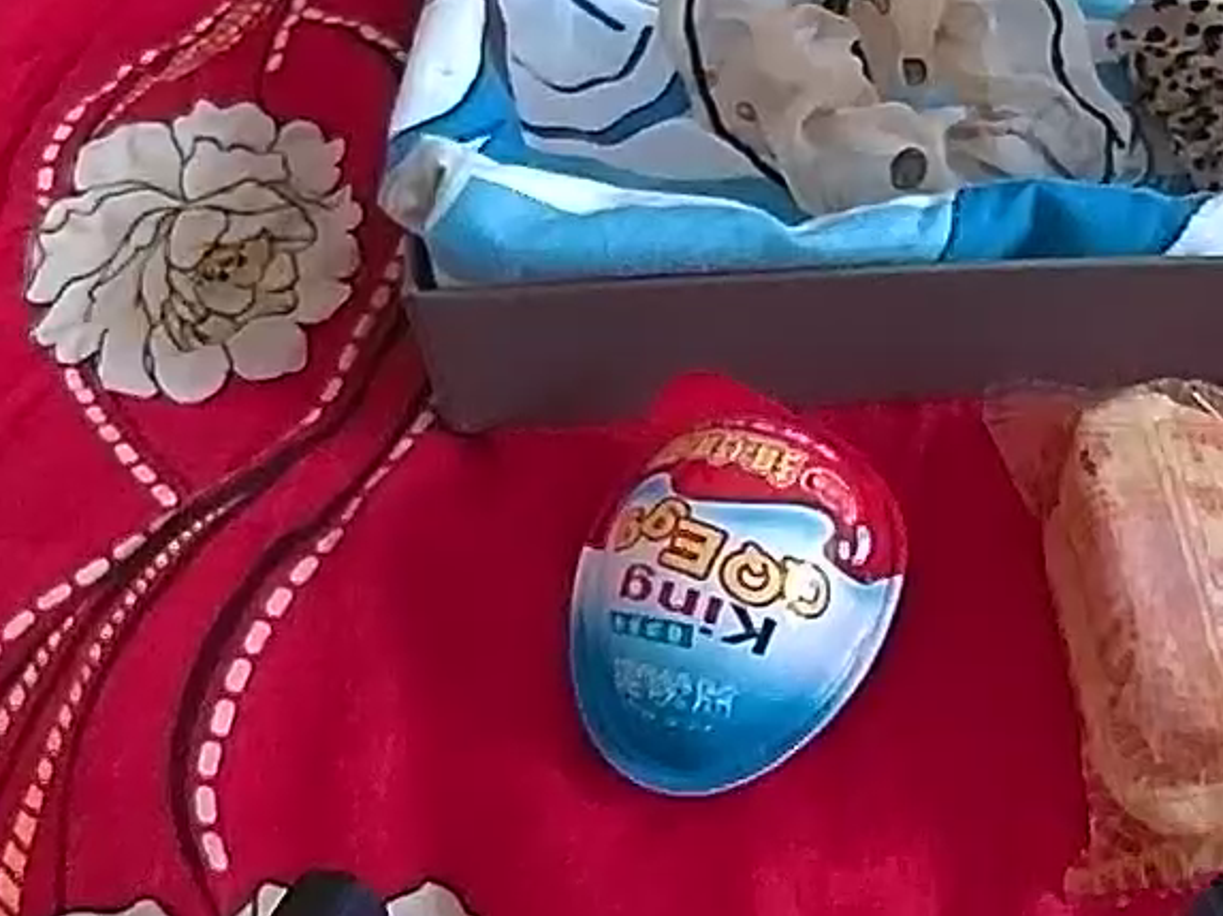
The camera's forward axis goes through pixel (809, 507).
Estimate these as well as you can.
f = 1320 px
### The camera defines the axes x right, y up, z backward. What's the position of the blue egg-shaped toy relative to it in m?
[-0.009, -0.007, -0.205]

